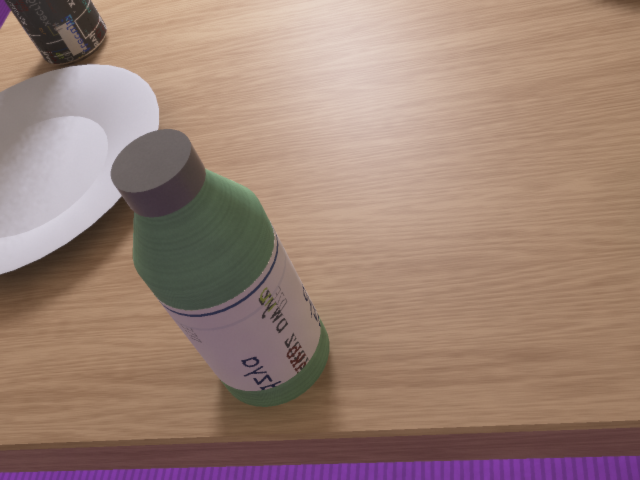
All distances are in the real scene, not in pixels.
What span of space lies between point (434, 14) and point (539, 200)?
17.4 cm

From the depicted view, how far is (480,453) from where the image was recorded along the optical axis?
1.078ft

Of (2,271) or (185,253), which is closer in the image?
(185,253)

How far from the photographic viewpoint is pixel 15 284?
1.467 feet

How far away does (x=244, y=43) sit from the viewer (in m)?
0.535

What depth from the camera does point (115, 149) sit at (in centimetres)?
48.9

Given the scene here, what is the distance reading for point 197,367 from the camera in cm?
37.2

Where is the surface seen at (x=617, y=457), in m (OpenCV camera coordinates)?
(0.352, 0.257, 0.921)

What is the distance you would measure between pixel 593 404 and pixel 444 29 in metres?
0.264

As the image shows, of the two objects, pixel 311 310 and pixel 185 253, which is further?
pixel 311 310

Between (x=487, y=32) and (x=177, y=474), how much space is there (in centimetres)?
81.2

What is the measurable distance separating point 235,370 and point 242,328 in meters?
0.030

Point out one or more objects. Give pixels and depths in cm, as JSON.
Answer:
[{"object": "bottle", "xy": [220, 271], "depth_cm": 27.9}]

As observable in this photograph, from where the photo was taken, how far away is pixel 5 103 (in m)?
0.551

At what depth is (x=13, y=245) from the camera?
1.487 feet

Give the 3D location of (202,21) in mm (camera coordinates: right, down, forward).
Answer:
(-86, -160, 569)

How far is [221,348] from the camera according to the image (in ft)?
1.020

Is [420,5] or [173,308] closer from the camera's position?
[173,308]
